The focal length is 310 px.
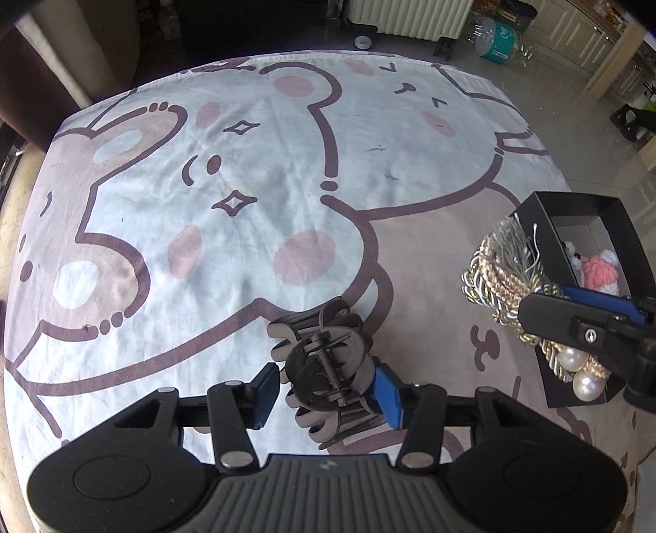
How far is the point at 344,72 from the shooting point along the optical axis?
1.015ft

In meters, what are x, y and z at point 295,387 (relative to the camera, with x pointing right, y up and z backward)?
(-0.015, -0.043, -0.145)

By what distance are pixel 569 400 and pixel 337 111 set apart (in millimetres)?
357

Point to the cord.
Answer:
(504, 267)

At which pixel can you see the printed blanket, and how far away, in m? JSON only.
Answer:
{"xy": [246, 172], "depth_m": 0.247}

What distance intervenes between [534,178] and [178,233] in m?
0.395

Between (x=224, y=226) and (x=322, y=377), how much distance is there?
14.8 cm

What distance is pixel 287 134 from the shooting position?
267 mm

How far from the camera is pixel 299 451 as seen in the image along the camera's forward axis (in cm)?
18.4

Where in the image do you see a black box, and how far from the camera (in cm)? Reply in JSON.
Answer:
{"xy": [545, 230], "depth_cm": 18.8}

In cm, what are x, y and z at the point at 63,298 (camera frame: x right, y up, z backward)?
(-23.8, 0.1, -20.0)

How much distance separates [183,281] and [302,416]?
13.5 cm

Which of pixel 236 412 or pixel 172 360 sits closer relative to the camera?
pixel 236 412

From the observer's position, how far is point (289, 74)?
299 millimetres

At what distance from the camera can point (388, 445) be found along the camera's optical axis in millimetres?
190

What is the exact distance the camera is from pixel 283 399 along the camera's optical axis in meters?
0.194

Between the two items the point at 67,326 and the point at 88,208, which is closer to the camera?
the point at 67,326

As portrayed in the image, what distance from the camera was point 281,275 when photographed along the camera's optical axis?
220 millimetres

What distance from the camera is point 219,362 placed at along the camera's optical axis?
0.648ft

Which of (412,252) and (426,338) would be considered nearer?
(426,338)
